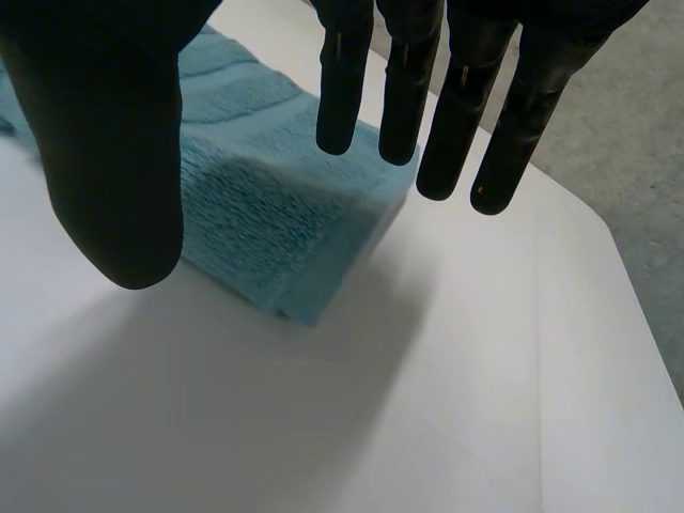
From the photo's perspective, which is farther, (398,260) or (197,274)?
(398,260)

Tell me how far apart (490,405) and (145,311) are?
14.1 centimetres

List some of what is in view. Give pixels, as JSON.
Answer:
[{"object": "towel", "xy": [267, 203]}]

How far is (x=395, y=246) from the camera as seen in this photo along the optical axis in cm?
22.8

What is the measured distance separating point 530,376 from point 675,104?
0.51 meters

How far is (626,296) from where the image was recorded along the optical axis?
395 millimetres

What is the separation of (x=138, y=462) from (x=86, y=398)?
0.02 metres

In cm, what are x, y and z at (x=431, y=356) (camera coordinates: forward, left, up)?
(17.9, -4.0, -4.4)

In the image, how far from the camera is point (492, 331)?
0.22 meters

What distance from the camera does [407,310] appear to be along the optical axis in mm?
193

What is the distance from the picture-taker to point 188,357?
124mm

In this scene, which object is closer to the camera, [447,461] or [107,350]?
[107,350]

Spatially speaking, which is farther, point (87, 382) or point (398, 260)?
point (398, 260)

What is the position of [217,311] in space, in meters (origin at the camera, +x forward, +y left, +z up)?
(0.139, 0.040, -0.019)

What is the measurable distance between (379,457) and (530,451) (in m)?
0.08

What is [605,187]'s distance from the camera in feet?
1.91

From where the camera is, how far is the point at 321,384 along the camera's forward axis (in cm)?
14.1

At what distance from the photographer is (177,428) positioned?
11.0cm
